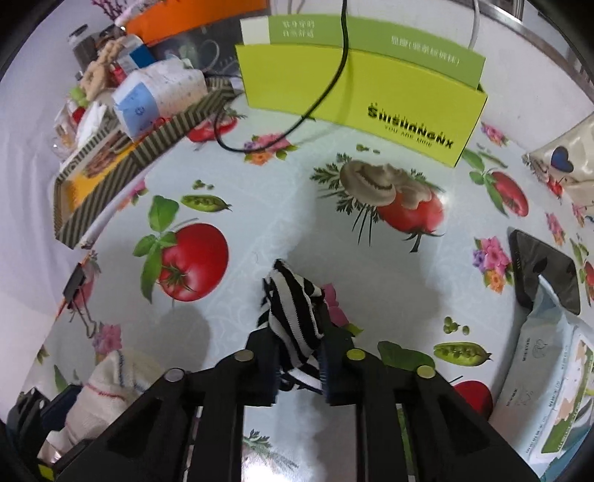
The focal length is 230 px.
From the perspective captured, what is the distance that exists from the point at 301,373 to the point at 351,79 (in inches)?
9.41

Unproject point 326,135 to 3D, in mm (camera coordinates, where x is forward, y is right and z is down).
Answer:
(217, 32, -123)

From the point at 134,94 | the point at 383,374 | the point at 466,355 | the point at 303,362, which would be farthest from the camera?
the point at 134,94

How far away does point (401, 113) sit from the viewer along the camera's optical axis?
17.3 centimetres

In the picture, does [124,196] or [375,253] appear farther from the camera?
[124,196]

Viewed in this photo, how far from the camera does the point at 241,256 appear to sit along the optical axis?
0.540ft

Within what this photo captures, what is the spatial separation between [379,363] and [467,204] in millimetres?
185

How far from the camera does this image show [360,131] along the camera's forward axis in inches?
8.58

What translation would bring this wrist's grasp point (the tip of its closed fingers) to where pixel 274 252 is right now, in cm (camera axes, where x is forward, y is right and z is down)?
(3.4, -1.7, -3.6)

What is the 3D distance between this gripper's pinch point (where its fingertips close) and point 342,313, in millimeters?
31

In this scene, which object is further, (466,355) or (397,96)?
(397,96)

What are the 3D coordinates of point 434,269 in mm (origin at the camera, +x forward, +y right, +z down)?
(147, 102, 13)

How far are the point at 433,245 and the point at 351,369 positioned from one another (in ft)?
0.423

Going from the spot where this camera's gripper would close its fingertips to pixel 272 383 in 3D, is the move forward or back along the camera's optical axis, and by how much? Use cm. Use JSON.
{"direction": "back", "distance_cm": 6.1}

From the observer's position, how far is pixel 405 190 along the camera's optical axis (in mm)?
179

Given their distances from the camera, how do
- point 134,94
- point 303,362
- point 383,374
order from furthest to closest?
point 134,94 > point 303,362 > point 383,374

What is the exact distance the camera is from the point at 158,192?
0.204m

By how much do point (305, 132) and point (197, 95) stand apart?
20.3cm

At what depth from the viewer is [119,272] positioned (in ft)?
0.553

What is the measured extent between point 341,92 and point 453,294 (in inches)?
8.28

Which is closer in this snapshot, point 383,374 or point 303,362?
point 383,374

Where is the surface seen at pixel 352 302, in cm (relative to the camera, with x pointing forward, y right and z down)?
(14.4, 3.6, 3.3)

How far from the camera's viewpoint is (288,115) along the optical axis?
0.240 metres

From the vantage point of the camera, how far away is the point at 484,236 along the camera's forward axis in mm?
154

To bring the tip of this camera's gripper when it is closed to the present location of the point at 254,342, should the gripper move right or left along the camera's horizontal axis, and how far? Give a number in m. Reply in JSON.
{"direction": "left", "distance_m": 0.019}

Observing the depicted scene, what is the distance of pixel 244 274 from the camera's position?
6.24 inches

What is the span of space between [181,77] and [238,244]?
11.44 inches
